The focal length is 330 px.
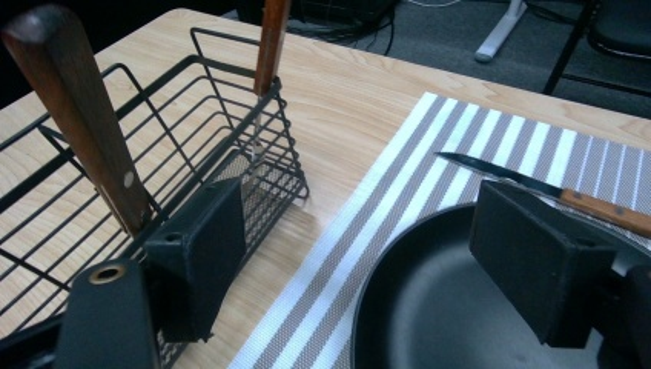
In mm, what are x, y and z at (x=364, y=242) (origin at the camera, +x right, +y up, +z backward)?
(32, -47, -270)

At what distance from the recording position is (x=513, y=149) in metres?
0.309

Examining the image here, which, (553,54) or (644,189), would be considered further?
(553,54)

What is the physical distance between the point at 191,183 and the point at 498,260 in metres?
0.134

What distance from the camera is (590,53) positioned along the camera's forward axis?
4.254 ft

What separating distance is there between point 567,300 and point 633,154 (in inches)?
12.51

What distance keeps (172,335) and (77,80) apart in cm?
7.0

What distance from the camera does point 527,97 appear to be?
0.351 m

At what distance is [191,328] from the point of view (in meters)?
0.069

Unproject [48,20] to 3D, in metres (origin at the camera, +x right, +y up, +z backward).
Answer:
(-0.064, 0.038, -0.077)

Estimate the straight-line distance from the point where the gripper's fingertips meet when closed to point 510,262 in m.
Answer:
0.049

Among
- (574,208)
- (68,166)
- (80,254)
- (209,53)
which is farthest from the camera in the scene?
(209,53)

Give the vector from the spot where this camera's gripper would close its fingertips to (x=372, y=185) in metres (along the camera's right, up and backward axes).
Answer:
(0.034, 0.006, -0.192)

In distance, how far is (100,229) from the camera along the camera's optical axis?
30.7 centimetres

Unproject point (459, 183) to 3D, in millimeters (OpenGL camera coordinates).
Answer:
(119, 0, -293)

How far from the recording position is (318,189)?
1.013ft

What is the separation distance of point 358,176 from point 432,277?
115mm

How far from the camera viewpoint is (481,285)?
23.0 centimetres

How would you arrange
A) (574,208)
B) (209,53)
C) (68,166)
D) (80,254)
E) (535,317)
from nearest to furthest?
1. (535,317)
2. (574,208)
3. (80,254)
4. (68,166)
5. (209,53)

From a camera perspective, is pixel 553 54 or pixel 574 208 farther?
pixel 553 54

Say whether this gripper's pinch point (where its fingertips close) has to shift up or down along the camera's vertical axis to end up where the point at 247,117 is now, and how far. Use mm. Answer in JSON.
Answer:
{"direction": "up", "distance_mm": 43}

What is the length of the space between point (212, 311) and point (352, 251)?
0.197 meters

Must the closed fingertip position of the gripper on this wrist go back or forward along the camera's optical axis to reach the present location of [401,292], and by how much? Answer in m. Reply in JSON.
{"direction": "forward", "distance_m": 0.117}

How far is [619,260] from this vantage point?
218 millimetres

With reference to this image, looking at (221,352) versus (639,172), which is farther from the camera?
(639,172)

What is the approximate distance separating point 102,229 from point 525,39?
65.92 inches

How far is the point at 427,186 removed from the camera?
0.969 ft
